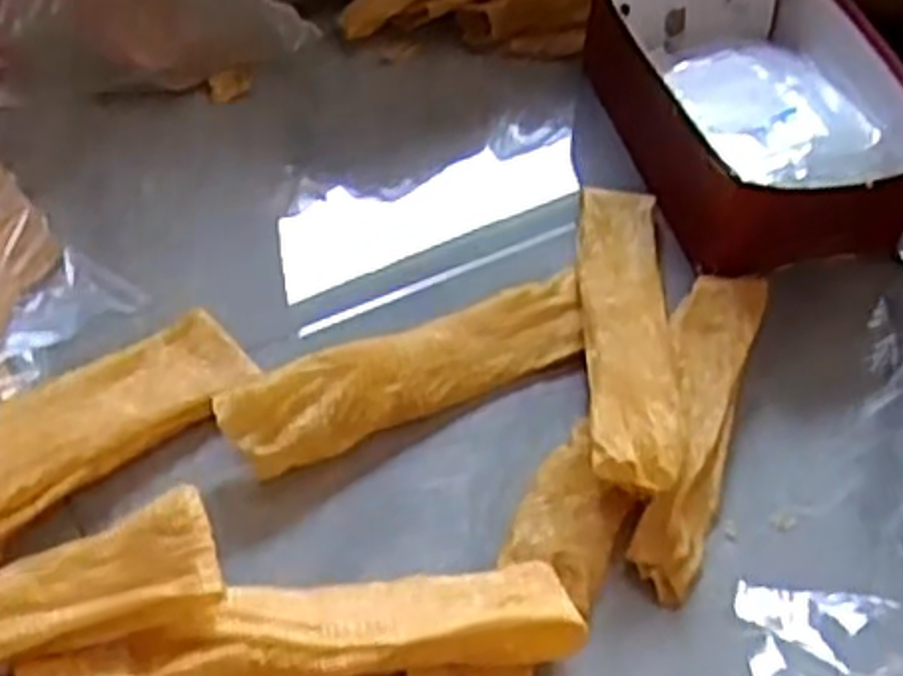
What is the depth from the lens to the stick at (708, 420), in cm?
87.9
